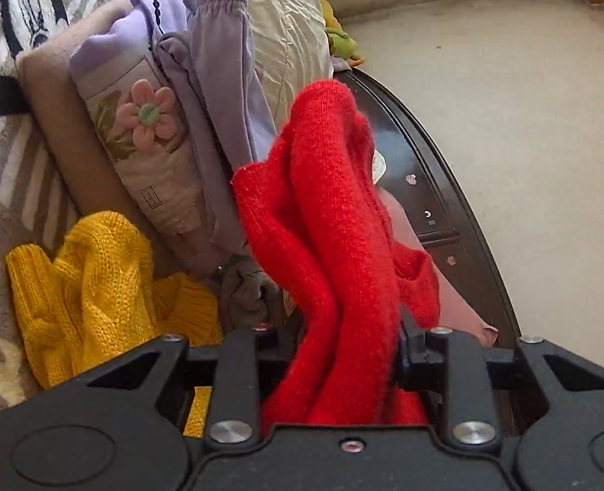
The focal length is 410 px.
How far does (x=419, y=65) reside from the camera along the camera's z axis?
1470mm

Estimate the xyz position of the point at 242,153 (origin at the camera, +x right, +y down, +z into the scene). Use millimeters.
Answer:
(-42, -62, 275)

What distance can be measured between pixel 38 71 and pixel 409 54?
157.8 centimetres

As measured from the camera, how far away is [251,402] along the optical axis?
0.238 feet

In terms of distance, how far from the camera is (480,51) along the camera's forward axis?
4.778ft

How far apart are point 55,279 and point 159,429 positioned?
16.3cm

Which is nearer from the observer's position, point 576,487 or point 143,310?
point 576,487

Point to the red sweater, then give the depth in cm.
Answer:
(329, 214), 11.7 cm

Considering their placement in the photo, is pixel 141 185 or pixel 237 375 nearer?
pixel 237 375

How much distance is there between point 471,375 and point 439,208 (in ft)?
3.622

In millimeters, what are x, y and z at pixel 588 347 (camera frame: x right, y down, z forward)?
(785, 305, 918)

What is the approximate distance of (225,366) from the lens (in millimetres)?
86

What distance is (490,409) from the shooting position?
0.211 feet

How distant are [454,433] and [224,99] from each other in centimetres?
24.4

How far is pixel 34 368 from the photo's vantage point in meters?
0.183

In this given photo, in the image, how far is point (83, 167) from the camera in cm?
25.7

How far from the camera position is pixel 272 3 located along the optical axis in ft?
2.234

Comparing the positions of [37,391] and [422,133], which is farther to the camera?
[422,133]
